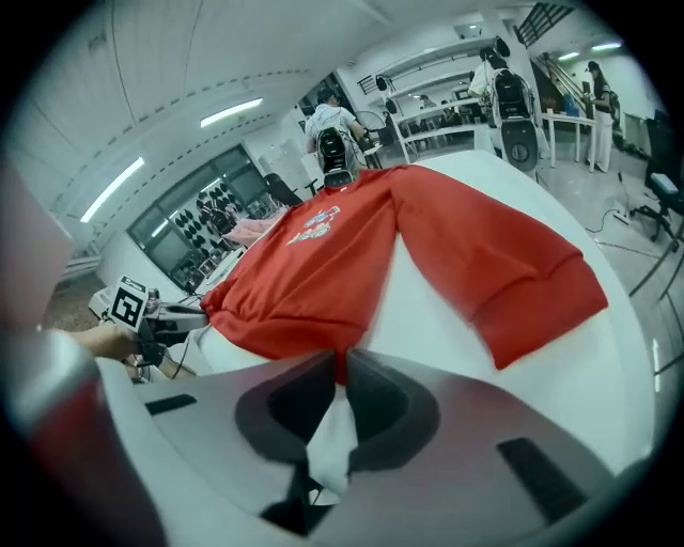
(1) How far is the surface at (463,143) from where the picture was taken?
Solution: approx. 220.7 centimetres
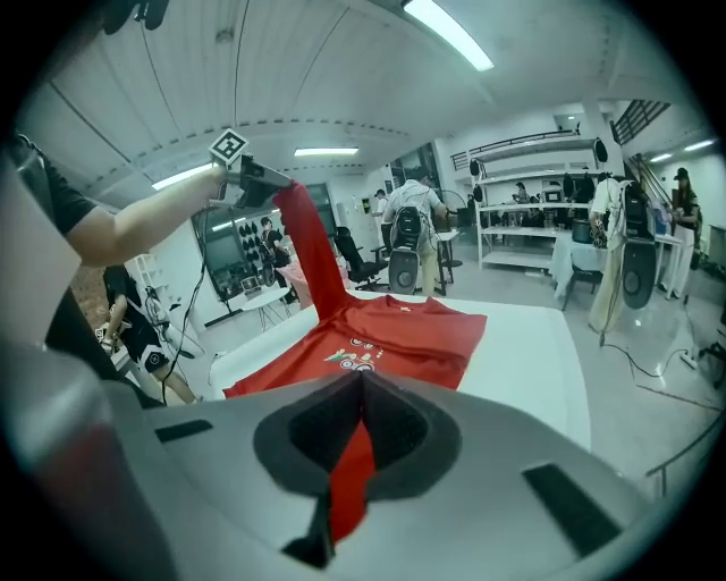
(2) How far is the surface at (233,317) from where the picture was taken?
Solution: approx. 335.1 centimetres
